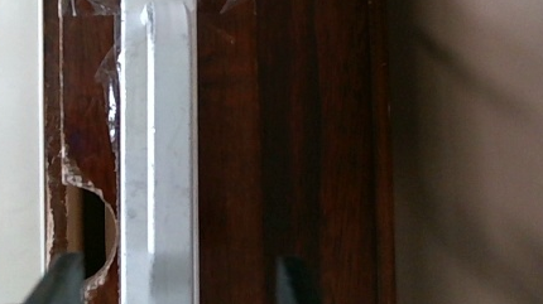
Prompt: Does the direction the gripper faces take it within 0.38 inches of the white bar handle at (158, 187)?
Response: no

